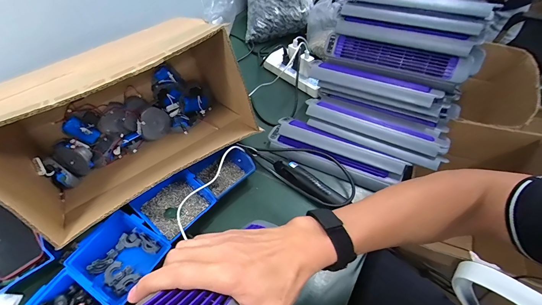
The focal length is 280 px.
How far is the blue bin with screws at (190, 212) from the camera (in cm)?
54.8
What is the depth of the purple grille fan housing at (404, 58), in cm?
61.0
